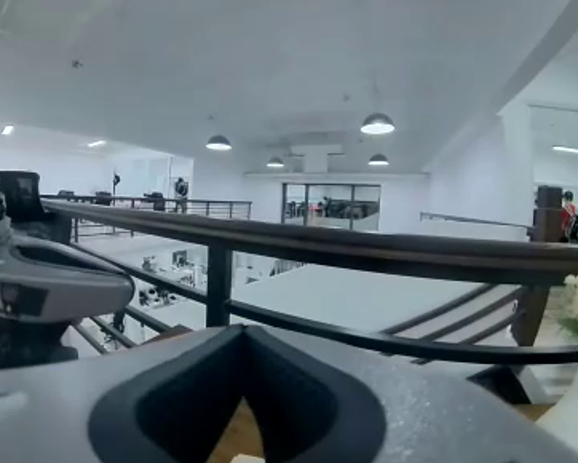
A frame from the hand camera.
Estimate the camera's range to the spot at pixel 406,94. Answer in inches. Approximately 152.3in
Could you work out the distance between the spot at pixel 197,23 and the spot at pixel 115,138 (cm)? Approximately 300.3cm
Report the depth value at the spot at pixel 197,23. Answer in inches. Approximately 89.2in
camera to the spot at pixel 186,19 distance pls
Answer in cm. Approximately 217.4cm
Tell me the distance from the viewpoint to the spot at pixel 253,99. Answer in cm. Approximately 418.5cm
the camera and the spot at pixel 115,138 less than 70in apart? Nope
